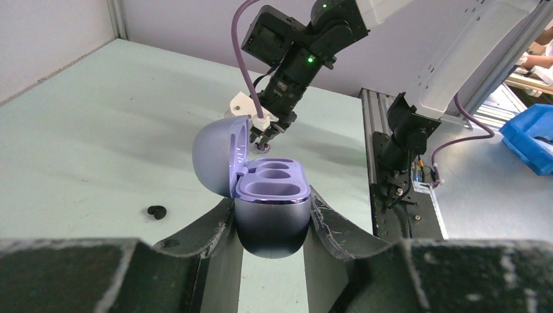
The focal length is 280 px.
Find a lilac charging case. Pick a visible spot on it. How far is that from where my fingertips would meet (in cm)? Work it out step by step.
Where the fingertips would meet: at (275, 192), depth ≈ 14.9 cm
Lilac charging case: at (265, 185), depth ≈ 10.1 cm
Ahead = object depth - fingertip depth = 10.1 - 14.9 = -4.8 cm
Right of the fingertips ≈ -0.3 cm
Down from the fingertips ≈ -0.9 cm
Distance = sqrt(ahead^2 + right^2 + down^2) = sqrt((-4.8)^2 + (-0.3)^2 + (-0.9)^2) = 4.9 cm
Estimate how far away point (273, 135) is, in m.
0.454
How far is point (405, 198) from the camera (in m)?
0.521
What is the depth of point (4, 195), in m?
0.395
